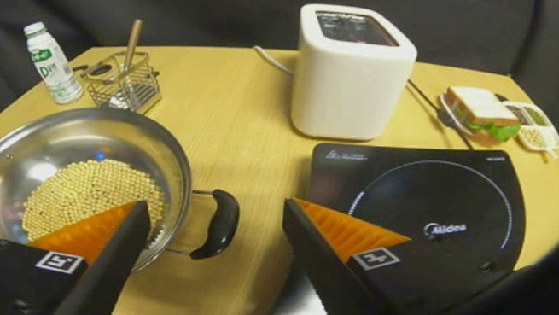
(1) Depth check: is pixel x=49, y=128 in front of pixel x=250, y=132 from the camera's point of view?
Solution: Yep
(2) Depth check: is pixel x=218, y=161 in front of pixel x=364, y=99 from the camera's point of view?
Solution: Nope
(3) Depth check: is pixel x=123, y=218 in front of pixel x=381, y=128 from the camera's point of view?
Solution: Yep
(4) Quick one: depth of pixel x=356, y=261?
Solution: Roughly 3.3 inches
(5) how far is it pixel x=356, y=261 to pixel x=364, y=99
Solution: Roughly 9.2 inches
